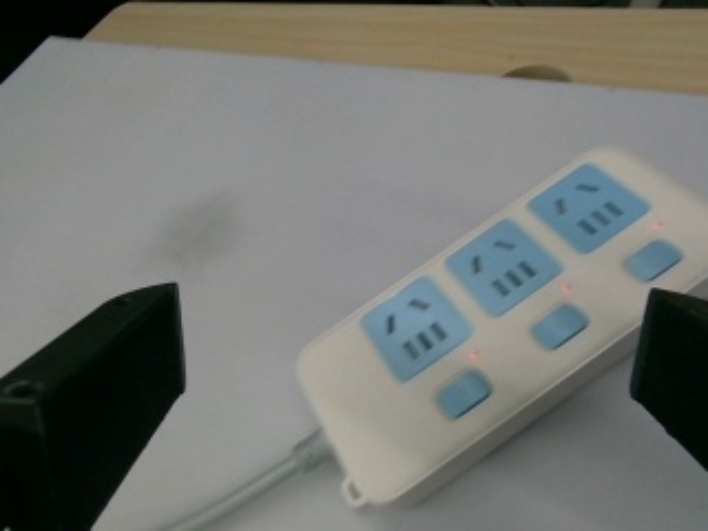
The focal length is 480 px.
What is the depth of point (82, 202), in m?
0.360
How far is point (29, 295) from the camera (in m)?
0.323
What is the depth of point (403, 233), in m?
0.248
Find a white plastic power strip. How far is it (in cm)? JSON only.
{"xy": [525, 326], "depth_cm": 17.3}
